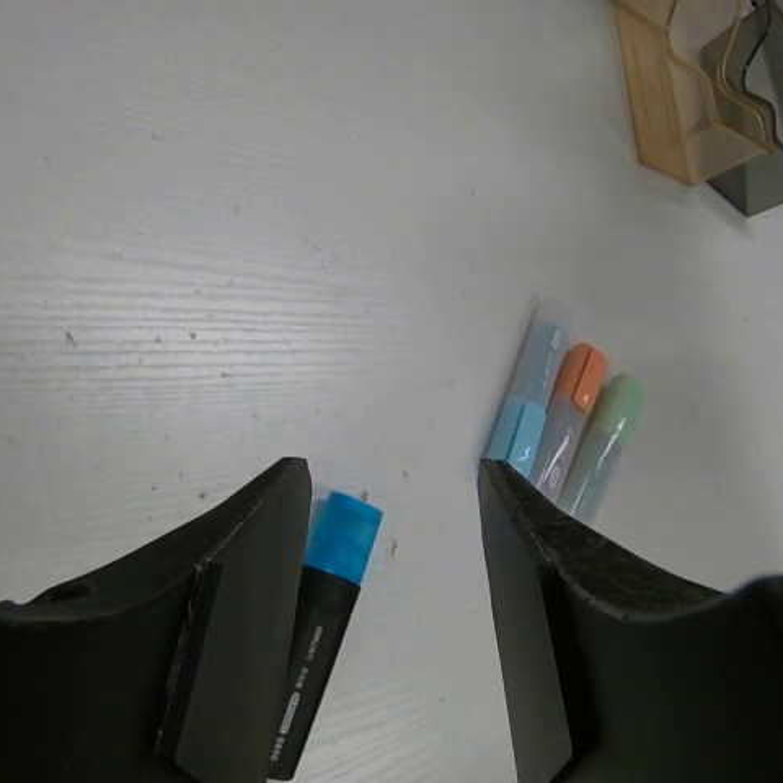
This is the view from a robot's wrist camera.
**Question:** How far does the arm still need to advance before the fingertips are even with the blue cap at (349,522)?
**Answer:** 4.2 cm.

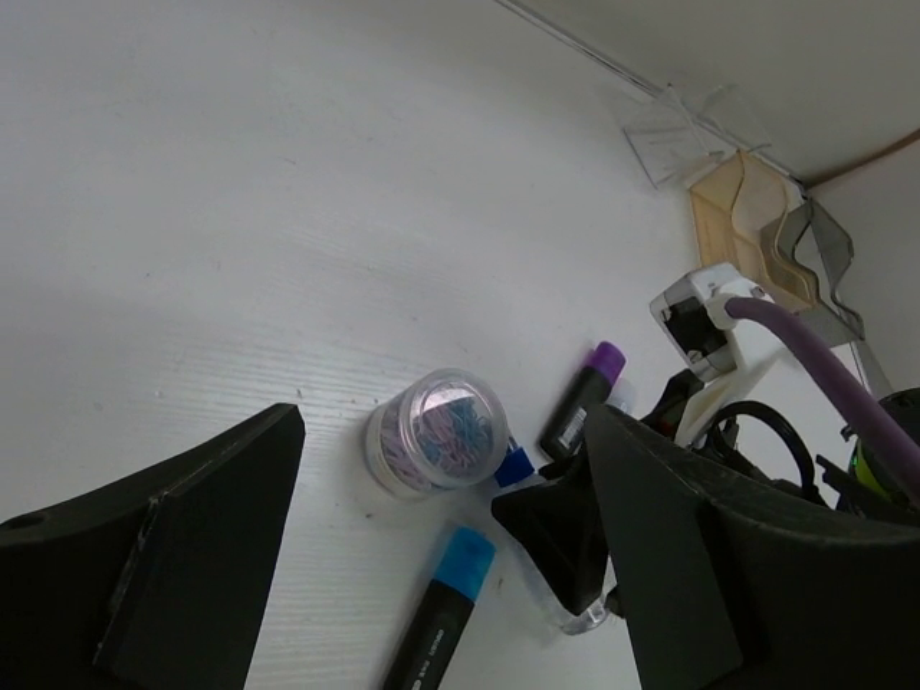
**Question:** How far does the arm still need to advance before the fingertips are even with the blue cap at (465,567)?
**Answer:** 1.6 cm.

